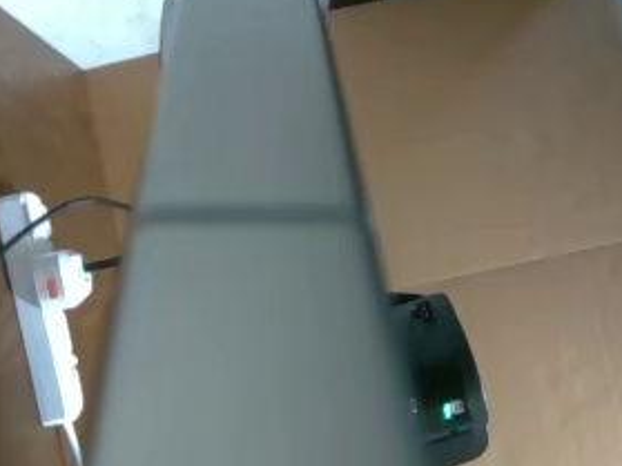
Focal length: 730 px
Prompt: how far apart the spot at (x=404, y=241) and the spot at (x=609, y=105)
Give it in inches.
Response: 14.3 inches.

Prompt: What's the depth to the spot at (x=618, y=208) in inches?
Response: 42.3 inches.

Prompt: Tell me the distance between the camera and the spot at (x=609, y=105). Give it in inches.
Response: 42.9 inches.

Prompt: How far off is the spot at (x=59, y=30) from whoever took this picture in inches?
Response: 34.8 inches.

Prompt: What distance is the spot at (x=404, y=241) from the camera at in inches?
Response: 42.3 inches.

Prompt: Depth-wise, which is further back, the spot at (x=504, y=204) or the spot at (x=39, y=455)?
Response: The spot at (x=504, y=204).

